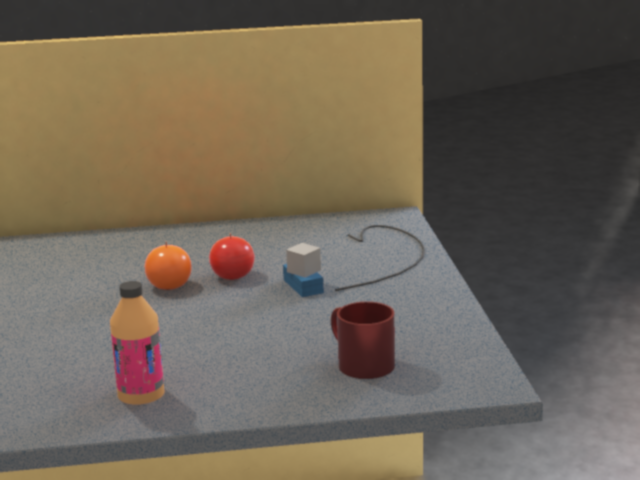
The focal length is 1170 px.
1. Say which is more distant from the camera: the mug at (365, 341) or the surface at (483, 115).
[A] the surface at (483, 115)
[B] the mug at (365, 341)
A
2. Say which is more distant from the camera: the bottle at (136, 347) or the block at (304, 283).
[A] the block
[B] the bottle
A
3. Say which is more distant from the camera: the surface at (258, 23) or the surface at (143, 239).
[A] the surface at (143, 239)
[B] the surface at (258, 23)
B
4. Say which is more distant from the camera: the surface at (360, 304) or the surface at (398, 230).
[A] the surface at (398, 230)
[B] the surface at (360, 304)
A
